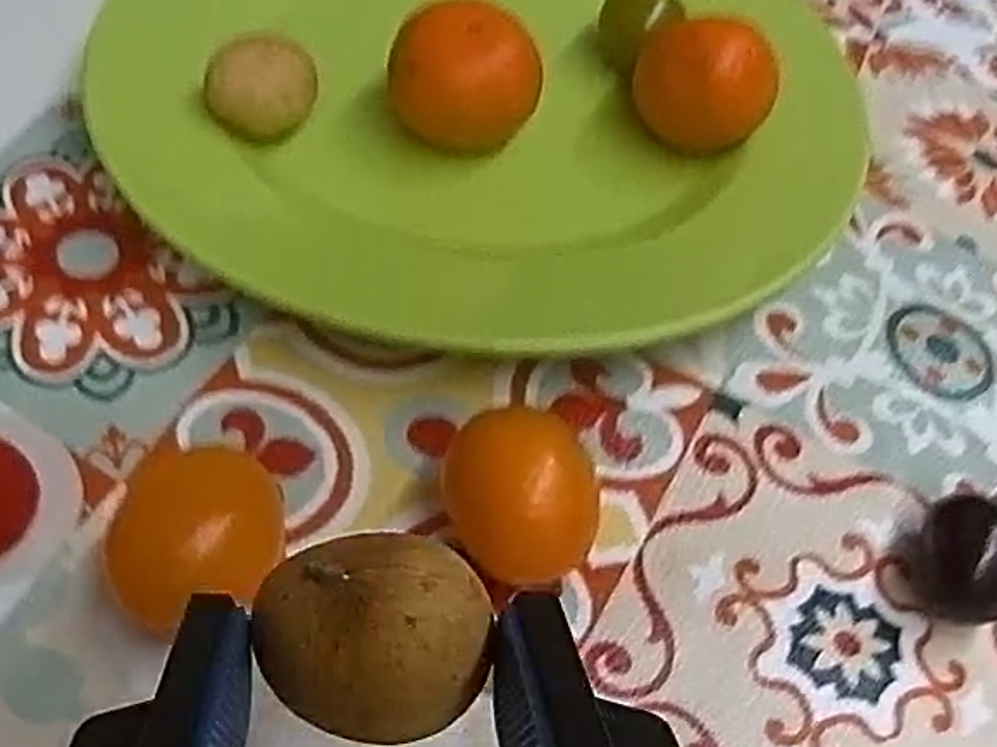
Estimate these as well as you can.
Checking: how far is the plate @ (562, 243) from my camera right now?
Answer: 25.9 centimeters
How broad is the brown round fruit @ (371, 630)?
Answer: 2.6 centimeters
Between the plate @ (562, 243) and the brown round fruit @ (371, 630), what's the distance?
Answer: 16.7 centimeters
